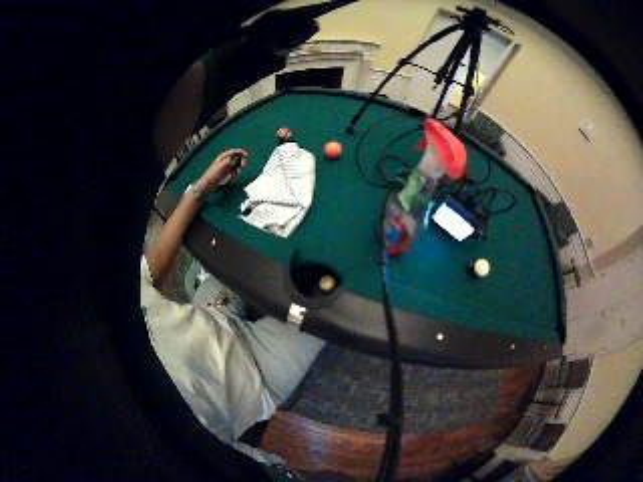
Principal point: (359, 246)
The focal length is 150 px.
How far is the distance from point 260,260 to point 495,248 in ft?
2.344

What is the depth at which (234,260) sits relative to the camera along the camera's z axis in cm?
28.4

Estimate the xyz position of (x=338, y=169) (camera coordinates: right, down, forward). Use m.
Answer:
(-0.070, -0.253, 0.466)

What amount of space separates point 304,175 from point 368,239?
0.823ft

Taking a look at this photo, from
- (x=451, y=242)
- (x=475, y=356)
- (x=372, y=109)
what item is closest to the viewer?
(x=475, y=356)

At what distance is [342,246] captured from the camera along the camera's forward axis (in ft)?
1.212

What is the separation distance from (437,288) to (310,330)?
31.1cm

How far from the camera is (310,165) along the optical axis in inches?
15.82

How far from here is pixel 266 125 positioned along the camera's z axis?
55.0cm

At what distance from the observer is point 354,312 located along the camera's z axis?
27.6 cm

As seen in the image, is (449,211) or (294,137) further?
(294,137)

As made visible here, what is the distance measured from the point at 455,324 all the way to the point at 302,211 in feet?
1.501

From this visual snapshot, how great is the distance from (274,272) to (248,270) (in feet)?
0.220

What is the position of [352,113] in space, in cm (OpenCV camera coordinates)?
(-3.9, -72.0, 64.6)

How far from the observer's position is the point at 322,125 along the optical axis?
0.569 meters

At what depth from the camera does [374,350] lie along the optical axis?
259mm

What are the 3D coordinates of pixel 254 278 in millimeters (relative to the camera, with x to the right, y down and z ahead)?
(-223, 67, 276)

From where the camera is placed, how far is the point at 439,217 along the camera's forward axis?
39.0 centimetres

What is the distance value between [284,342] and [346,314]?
0.274 metres

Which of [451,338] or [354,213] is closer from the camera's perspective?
[451,338]

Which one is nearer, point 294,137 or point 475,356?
point 475,356

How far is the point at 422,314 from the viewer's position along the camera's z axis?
29.2 centimetres

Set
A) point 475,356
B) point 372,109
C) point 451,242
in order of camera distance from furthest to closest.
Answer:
1. point 372,109
2. point 451,242
3. point 475,356
